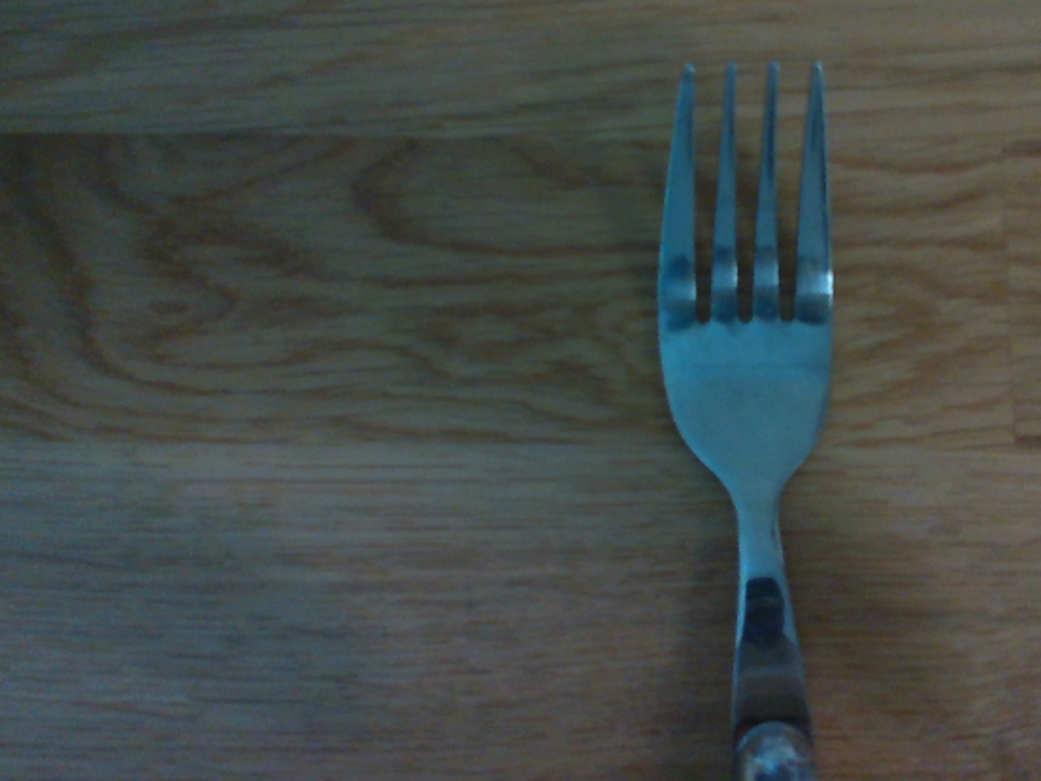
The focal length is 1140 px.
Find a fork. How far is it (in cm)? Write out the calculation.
Location: (747, 383)
Opposite edges: (676, 422), (821, 422)
Apparent size = 821 − 676 = 145 px
Actual size ≈ 2.2 cm
Depth = focal length × actual size / apparent size = 1140 × 2.2 / 145 = 17.3 cm
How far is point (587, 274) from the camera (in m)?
0.185
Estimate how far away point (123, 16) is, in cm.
19.4
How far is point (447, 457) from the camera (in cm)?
18.0
